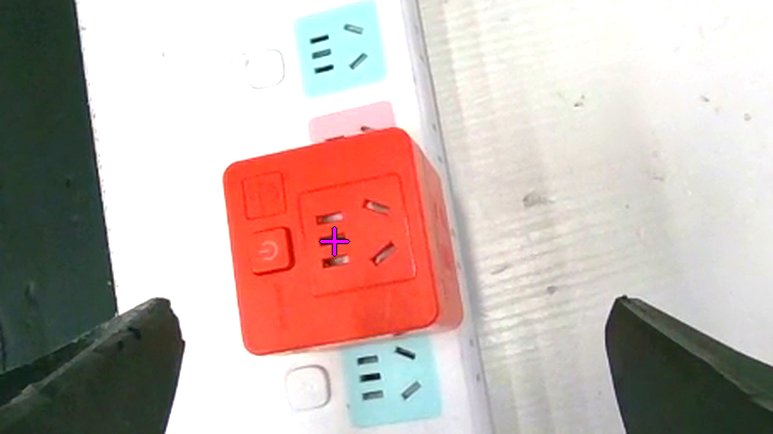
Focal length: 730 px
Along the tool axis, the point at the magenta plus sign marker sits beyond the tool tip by 51mm.
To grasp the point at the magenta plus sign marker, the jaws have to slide left.
